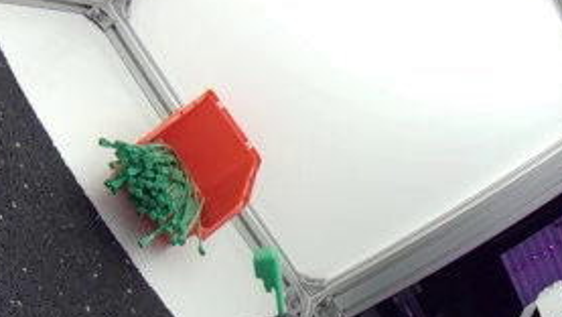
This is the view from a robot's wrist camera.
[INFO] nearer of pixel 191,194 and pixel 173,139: pixel 191,194
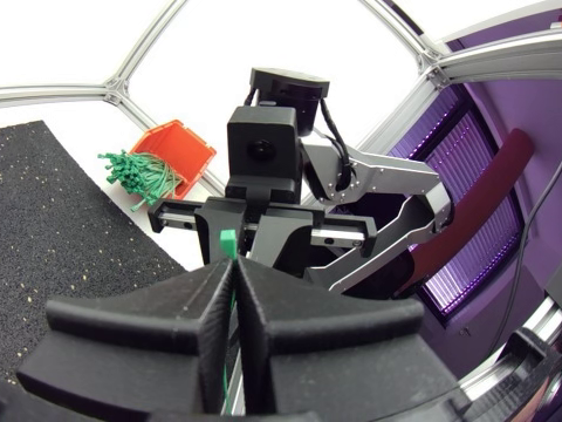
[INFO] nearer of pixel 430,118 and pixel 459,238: pixel 459,238
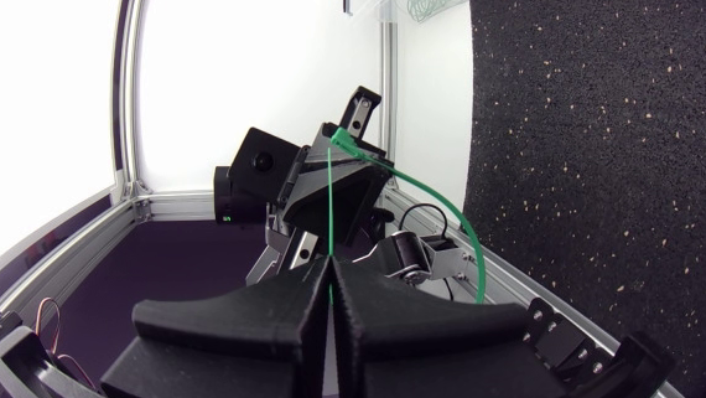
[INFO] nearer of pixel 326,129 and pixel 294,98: pixel 326,129
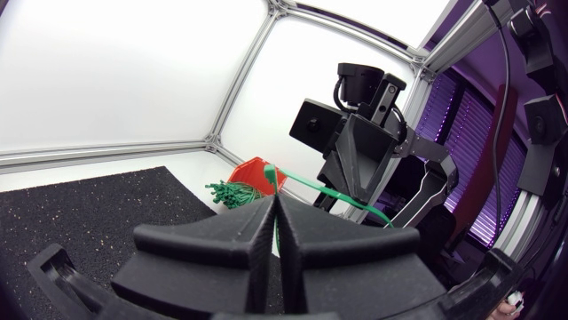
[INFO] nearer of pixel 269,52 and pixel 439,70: pixel 439,70
